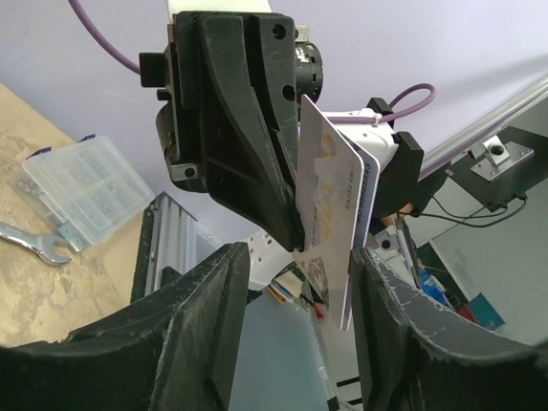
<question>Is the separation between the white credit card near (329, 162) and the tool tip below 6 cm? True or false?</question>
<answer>True.</answer>
